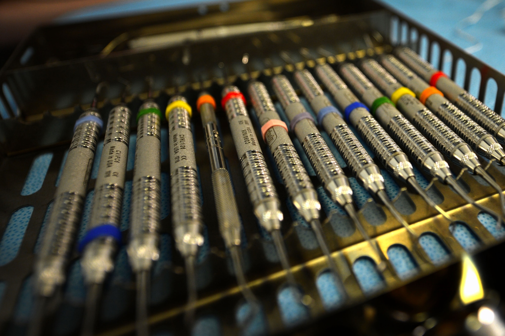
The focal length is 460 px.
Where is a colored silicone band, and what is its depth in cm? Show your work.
Position in the image: (99, 234)
Edges: (78, 242), (118, 229)
Size in pixels = √((118 − 78)² + (242 − 229)²) = 42 px
Real size ≈ 1.3 cm
Distance from the camera = focal length × real size / size in pixels = 460 × 1.3 / 42 = 14.2 cm
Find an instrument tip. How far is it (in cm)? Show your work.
Position in the image: (366, 236)
Edges: (346, 204), (385, 267)
Size in pixels = √((385 − 346)² + (267 − 204)²) = 74 px
Real size ≈ 2.4 cm
Distance from the camera = focal length × real size / size in pixels = 460 × 2.4 / 74 = 14.9 cm
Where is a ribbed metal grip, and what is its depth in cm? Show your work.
Position in the image: (66, 208)
Edges: (42, 294), (92, 111)
Size in pixels = √((92 − 42)² + (294 − 111)²) = 190 px
Real size ≈ 6.4 cm
Distance from the camera = focal length × real size / size in pixels = 460 × 6.4 / 190 = 15.5 cm
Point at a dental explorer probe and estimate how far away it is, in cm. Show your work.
Position in the image: (185, 190)
Edges: (177, 95), (191, 319)
Size in pixels = √((191 − 177)² + (319 − 95)²) = 224 px
Real size ≈ 7.8 cm
Distance from the camera = focal length × real size / size in pixels = 460 × 7.8 / 224 = 16.0 cm
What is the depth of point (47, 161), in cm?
20.4
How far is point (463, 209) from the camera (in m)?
0.160
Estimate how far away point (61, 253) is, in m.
0.143
